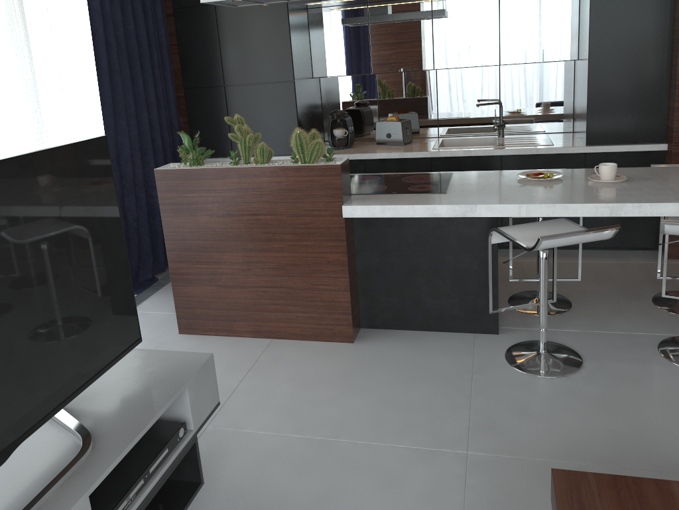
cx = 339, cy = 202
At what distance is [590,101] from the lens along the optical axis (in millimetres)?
3926

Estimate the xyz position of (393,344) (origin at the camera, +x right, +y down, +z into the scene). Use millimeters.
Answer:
(282, 739, 3059)

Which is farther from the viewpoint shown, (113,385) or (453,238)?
(453,238)

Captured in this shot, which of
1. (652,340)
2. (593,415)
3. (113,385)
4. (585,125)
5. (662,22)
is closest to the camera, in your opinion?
(113,385)

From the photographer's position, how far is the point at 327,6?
467 centimetres

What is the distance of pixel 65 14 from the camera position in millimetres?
3508

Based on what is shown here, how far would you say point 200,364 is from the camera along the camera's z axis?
6.47 feet

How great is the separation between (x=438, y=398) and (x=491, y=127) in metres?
2.78

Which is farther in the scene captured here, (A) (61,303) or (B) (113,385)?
(B) (113,385)

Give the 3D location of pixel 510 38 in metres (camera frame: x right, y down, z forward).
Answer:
(1.28, -1.23, 4.39)

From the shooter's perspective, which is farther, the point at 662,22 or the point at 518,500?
the point at 662,22

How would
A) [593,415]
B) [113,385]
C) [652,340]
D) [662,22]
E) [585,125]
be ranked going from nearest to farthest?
1. [113,385]
2. [593,415]
3. [652,340]
4. [662,22]
5. [585,125]

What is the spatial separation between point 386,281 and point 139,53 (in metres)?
2.47

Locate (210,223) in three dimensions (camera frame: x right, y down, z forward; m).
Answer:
(-0.69, 0.11, 3.13)

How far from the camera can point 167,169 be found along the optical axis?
3.12 meters

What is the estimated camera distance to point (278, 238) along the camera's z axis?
10.0 feet

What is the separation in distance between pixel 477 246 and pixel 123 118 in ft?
8.19

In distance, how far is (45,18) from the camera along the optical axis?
336 cm

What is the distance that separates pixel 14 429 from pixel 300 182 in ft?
5.72

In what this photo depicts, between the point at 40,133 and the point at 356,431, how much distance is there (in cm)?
237

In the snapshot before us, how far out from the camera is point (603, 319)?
124 inches

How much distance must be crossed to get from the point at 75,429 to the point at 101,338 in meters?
0.27

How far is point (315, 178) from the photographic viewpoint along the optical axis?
292 cm
